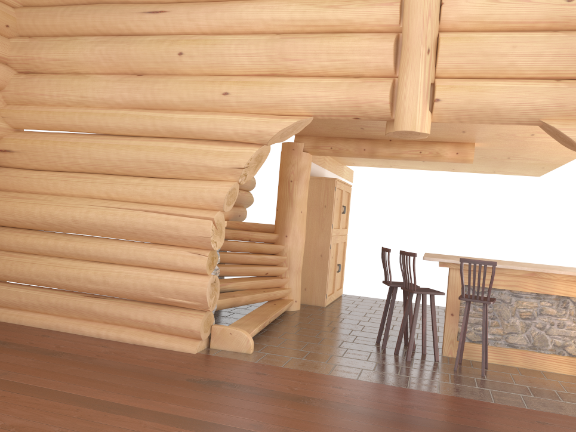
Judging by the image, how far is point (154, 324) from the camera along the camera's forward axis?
614cm

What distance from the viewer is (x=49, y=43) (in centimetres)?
666

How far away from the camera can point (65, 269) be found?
6.48 meters

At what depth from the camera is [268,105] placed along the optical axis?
586 cm

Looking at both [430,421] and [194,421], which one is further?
[430,421]

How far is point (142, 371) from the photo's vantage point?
5.19 meters

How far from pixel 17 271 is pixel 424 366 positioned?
5160mm

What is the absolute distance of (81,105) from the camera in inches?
260

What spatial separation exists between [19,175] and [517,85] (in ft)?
19.7

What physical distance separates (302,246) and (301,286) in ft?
3.37

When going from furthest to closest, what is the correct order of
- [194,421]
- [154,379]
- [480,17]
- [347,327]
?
[347,327], [480,17], [154,379], [194,421]

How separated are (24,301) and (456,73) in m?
5.77

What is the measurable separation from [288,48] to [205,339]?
3.45m

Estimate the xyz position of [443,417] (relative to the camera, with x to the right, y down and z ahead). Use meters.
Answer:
(1.36, 1.76, 4.63)

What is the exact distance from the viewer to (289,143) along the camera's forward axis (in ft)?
30.0

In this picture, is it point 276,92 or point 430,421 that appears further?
point 276,92

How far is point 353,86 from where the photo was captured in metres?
5.58

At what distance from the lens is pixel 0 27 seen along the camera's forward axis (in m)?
6.66

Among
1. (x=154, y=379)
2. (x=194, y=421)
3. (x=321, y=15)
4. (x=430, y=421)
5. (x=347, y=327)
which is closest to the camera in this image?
(x=194, y=421)

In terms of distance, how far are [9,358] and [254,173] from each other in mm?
3239

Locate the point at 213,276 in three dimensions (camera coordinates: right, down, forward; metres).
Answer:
(-0.85, 0.70, 6.10)

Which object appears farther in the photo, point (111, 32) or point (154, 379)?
point (111, 32)

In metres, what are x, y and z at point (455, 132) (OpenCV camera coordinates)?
(2.40, -1.21, 7.61)
